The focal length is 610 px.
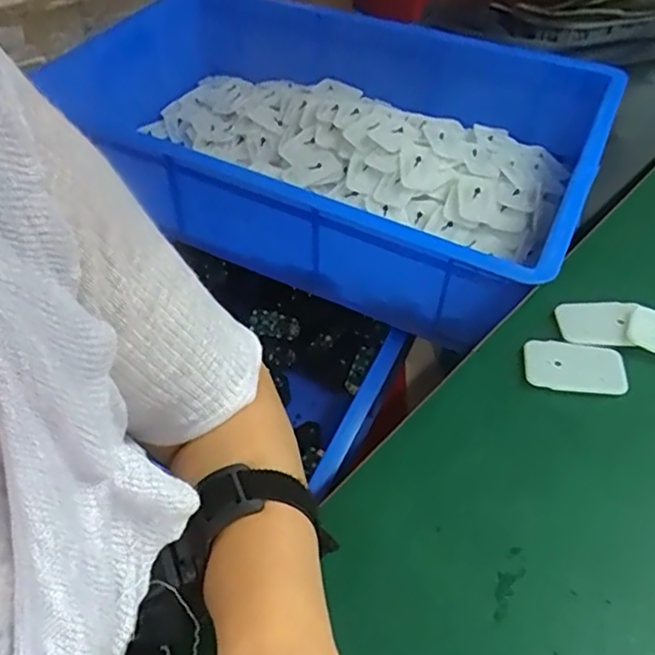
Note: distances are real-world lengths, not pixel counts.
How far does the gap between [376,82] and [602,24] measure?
314mm

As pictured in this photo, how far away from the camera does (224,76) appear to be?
0.895 m

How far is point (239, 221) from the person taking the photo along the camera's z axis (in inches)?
25.88

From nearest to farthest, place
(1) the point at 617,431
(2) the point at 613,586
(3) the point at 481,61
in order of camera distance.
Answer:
(2) the point at 613,586, (1) the point at 617,431, (3) the point at 481,61

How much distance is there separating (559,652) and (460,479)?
11.3 cm

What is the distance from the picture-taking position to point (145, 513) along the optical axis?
0.763 ft

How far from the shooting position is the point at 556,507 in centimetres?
38.5

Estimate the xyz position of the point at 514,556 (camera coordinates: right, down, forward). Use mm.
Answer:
(111, 136, 364)

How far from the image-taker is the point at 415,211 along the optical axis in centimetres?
68.7

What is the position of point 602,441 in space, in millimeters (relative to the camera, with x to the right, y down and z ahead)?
(185, 77, 415)

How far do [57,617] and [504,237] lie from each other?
1.905 feet

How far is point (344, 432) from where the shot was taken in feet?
1.982

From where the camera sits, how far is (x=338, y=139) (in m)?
0.720

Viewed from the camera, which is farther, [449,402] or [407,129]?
[407,129]

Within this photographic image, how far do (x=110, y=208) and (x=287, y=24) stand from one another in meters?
0.721

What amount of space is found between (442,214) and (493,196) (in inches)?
2.48

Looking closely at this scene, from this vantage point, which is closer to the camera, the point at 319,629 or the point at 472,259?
the point at 319,629

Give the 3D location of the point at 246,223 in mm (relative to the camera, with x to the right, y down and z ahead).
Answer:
(-88, -113, 654)

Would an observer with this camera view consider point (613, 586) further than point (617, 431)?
No

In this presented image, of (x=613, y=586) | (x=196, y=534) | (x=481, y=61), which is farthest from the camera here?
(x=481, y=61)

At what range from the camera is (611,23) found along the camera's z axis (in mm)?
820

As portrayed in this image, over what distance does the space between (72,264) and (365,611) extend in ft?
0.844

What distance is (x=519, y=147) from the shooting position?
0.759 meters
